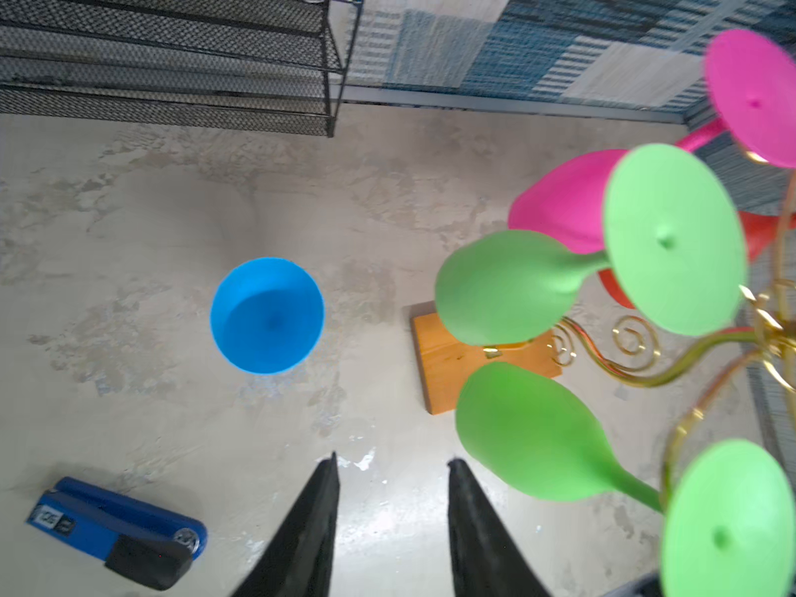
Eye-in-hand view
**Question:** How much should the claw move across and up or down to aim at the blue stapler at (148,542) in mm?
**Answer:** left: 223 mm, down: 246 mm

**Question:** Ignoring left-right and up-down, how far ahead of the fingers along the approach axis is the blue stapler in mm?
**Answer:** 119 mm

